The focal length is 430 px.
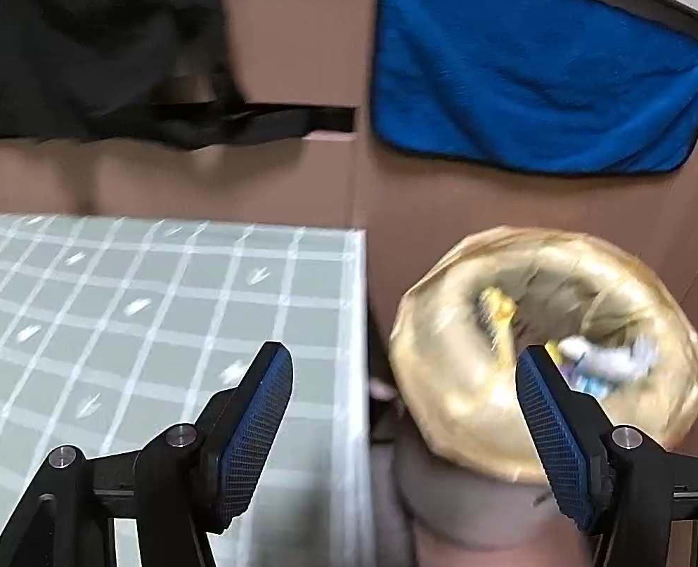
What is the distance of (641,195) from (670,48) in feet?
0.567

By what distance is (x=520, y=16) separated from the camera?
0.278m

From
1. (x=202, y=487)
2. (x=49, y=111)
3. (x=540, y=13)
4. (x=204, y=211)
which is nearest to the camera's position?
(x=202, y=487)

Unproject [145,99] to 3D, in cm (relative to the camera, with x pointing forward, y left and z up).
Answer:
(29.9, 16.9, 14.2)

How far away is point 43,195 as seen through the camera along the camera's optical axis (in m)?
0.402

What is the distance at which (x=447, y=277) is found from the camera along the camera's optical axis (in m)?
0.370

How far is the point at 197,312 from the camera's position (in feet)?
1.079

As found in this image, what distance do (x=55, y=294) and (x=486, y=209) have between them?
0.421 metres

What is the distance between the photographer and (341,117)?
35.9 cm

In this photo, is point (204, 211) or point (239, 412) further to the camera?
point (204, 211)

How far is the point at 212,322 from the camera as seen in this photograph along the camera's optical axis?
324 millimetres

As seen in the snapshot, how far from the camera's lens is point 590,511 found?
0.061 metres

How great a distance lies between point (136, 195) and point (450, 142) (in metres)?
0.316

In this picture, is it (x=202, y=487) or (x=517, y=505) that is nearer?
(x=202, y=487)

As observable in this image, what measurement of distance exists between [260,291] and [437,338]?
14.6 centimetres

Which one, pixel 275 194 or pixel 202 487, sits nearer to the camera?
pixel 202 487

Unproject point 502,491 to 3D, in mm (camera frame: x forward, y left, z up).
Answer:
(328, -126, -184)

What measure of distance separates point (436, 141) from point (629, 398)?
0.263 metres

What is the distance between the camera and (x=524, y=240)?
15.66 inches

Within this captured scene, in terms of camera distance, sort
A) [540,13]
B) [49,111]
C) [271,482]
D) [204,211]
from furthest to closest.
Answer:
[204,211], [49,111], [540,13], [271,482]

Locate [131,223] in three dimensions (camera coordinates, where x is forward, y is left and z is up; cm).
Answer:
(40.7, 22.8, 5.6)

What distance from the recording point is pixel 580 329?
1.381ft

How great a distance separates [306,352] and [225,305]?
79 millimetres
